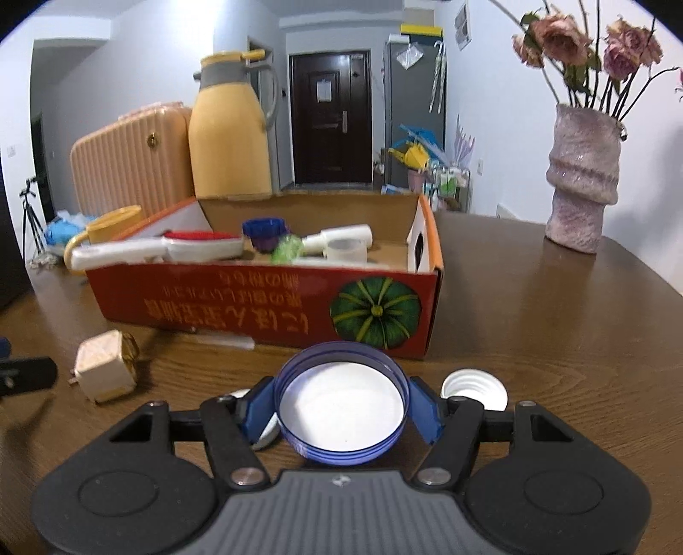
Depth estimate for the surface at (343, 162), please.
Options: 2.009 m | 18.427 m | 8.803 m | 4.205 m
4.205 m
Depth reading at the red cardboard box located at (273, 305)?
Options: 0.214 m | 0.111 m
0.214 m
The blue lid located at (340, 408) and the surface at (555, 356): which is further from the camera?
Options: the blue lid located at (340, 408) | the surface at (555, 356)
the surface at (555, 356)
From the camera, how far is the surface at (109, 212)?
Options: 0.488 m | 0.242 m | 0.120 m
0.488 m
